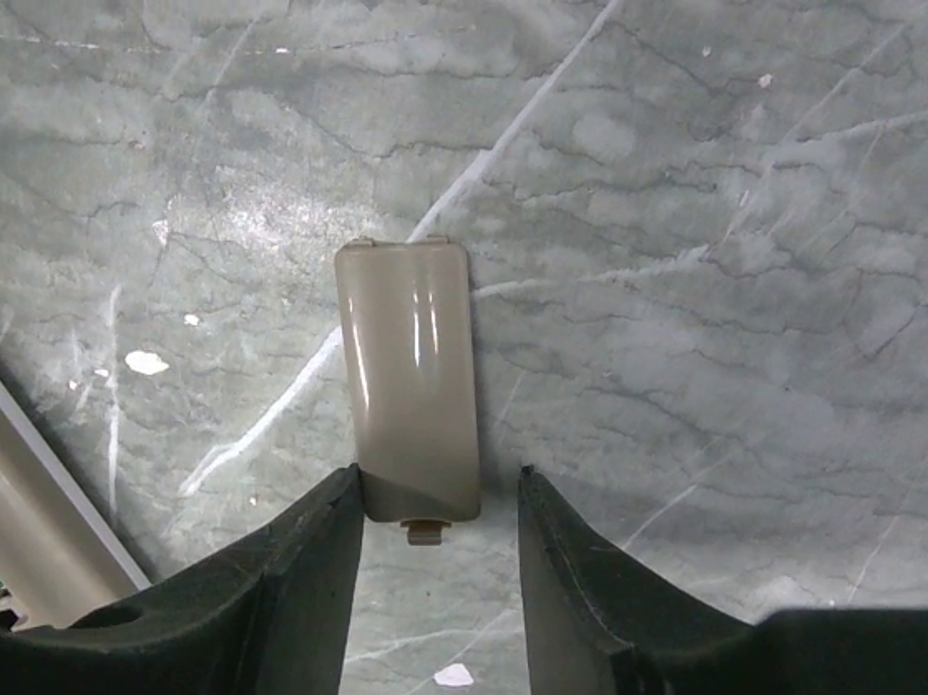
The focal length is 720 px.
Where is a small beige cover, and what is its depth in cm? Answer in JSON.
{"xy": [405, 281], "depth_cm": 12.9}
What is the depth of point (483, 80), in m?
0.114
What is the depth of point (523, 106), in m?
0.116
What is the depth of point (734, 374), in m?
0.135
